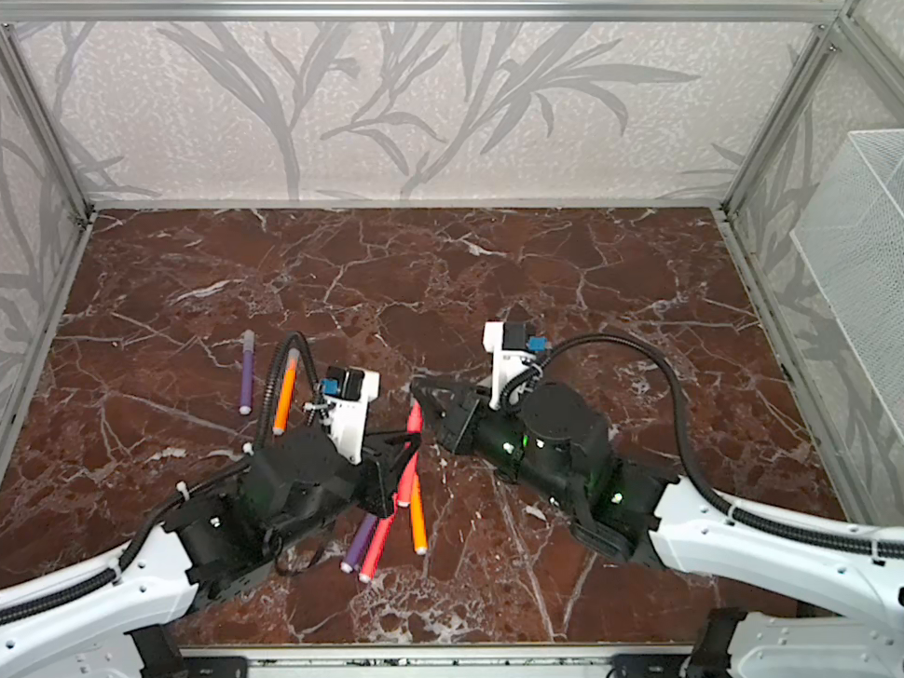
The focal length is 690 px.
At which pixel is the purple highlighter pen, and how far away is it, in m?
(246, 400), 0.977 m
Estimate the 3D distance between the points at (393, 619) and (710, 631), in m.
0.341
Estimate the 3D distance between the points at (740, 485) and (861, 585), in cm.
48.7
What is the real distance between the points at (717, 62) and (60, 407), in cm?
111.9
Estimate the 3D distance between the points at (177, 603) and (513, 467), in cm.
32.1
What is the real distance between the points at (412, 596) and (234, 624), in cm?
21.2
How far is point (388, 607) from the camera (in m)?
0.816
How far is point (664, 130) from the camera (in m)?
1.168
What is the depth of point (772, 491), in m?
0.907
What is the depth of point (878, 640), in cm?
51.6
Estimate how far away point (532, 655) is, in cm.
78.8
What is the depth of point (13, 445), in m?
0.952
